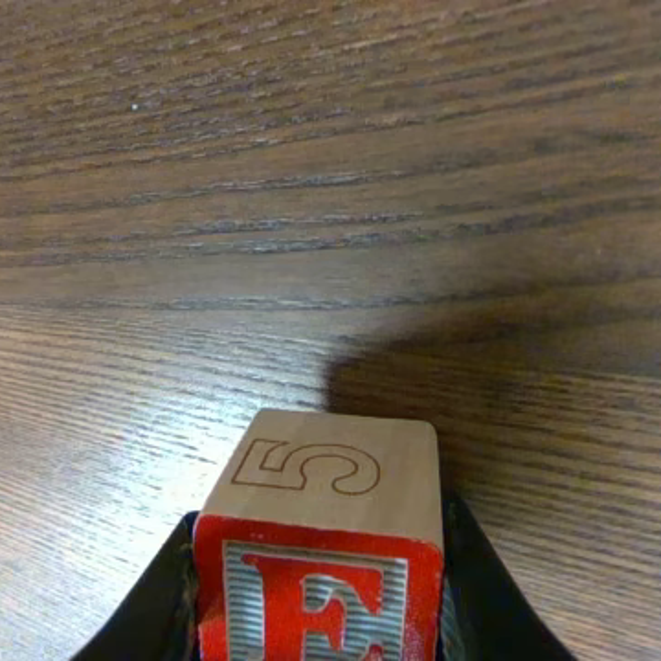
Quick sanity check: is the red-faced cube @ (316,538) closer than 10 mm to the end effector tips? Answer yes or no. No
